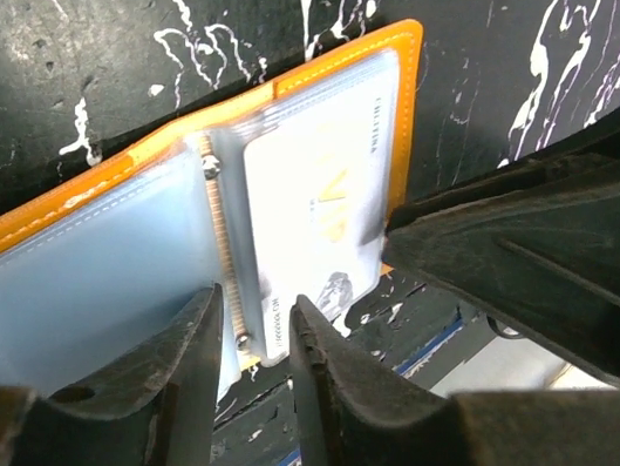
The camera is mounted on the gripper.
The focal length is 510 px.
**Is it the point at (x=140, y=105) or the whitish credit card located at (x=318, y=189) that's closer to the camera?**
The point at (x=140, y=105) is the nearer one.

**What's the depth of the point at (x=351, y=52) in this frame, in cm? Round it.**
Somewhere near 15 cm.

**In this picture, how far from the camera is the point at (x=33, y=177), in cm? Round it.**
Approximately 10 cm.

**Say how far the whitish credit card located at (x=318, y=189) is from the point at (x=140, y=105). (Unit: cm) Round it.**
Somewhere around 6 cm.

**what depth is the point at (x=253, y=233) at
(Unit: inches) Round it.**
5 in from the camera.

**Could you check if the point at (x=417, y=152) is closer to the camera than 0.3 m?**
Yes.

